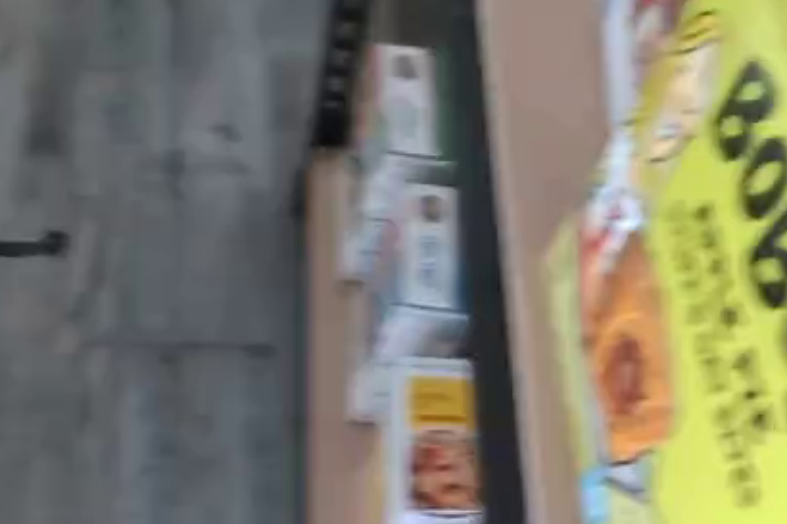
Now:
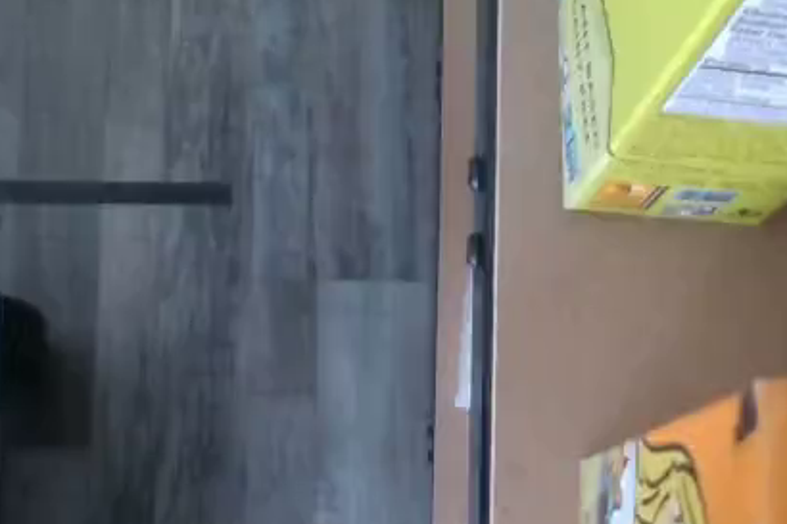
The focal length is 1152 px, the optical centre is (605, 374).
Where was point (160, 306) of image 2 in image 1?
out of view
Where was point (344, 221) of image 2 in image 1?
out of view
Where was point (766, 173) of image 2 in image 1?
out of view
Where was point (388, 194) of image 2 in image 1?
out of view
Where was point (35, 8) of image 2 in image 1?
out of view
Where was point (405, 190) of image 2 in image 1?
out of view
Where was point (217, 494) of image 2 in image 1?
out of view
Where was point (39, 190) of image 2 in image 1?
out of view
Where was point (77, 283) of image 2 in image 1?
out of view
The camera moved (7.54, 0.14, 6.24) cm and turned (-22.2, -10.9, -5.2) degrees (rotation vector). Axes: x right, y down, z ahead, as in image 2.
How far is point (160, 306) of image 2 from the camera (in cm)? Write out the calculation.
In image 1: out of view, so can't triangulate
Depth: about 95.7 cm
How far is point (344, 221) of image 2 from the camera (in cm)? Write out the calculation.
In image 1: out of view, so can't triangulate
Depth: about 99.1 cm
